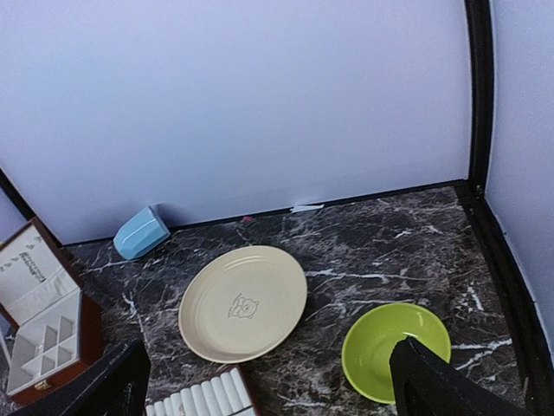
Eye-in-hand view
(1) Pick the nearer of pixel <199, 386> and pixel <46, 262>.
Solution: Pixel <199, 386>.
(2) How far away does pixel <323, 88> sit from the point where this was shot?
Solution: 43.0 centimetres.
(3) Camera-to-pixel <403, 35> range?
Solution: 35.0 centimetres.
